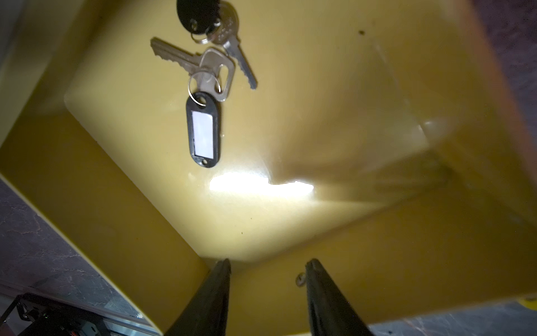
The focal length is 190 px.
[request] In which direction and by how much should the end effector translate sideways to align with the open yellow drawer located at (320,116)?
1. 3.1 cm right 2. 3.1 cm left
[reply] 1
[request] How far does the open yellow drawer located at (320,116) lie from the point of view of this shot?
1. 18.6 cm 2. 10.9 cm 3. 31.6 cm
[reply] 2
